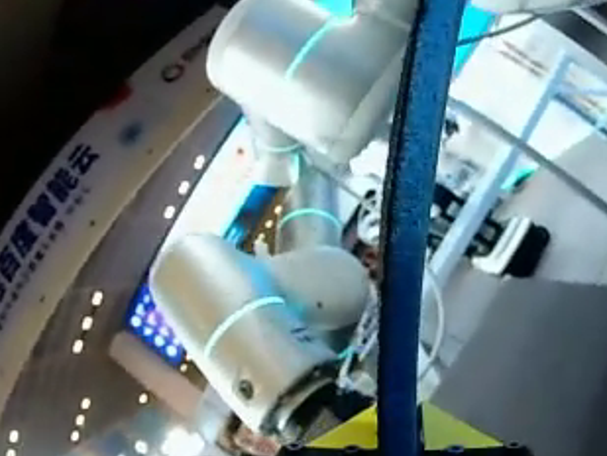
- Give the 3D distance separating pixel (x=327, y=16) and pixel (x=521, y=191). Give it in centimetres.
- 440.5 cm or so.
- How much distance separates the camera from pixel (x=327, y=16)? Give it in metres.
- It's 0.350 m away.
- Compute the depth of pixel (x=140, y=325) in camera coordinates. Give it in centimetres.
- The depth is 731.2 cm.
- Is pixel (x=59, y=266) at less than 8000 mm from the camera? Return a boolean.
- True
